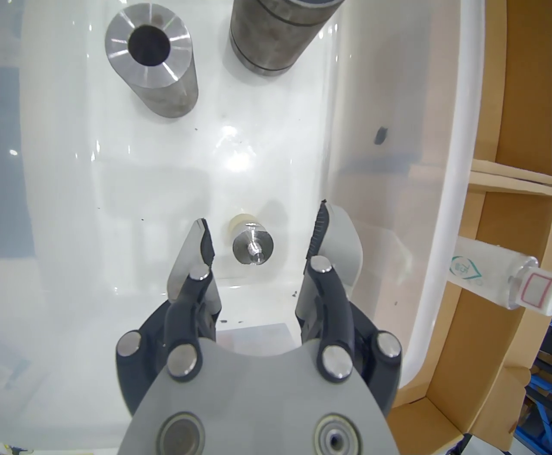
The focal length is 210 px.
Q: Is the surface at [388, 362] less than 5 inches away from where the picture was taken? (Y/N)
A: Y.
Q: I'd like the distance from the camera to the darker sleeve at [280, 30]. I need it in inches. A rough figure will do.
A: 4 inches.
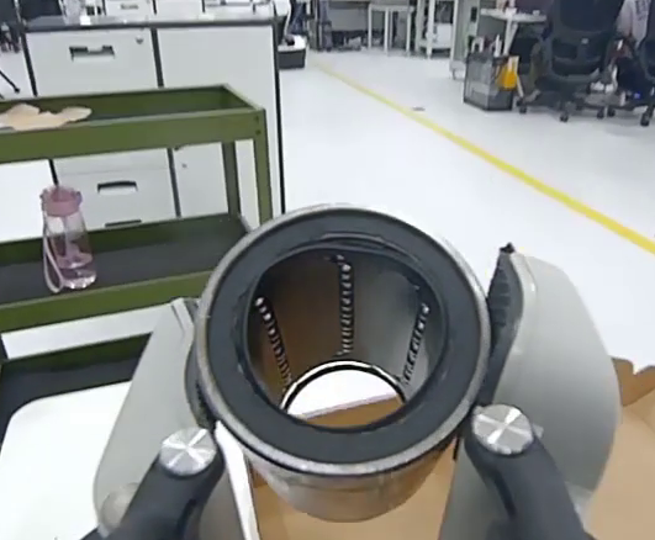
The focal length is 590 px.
Q: Is the surface at [473, 390] less than 10 inches away from where the picture was taken? (Y/N)
A: Y.
Q: I'd like the distance from the camera to the surface at [320, 126]. I need it in inches. A rough figure will do.
A: 156 inches.
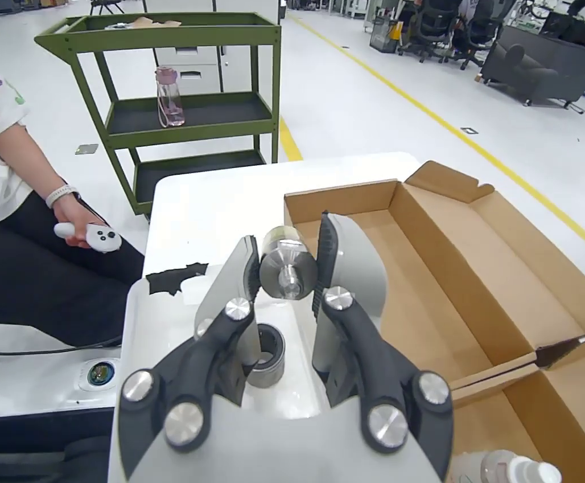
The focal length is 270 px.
Q: Is the surface at [264, 314] less than 7 inches away from where the picture was taken? (Y/N)
A: N.
Q: I'd like the distance from the camera to the surface at [77, 17]. I need it in inches. A rough figure will do.
A: 35 inches.
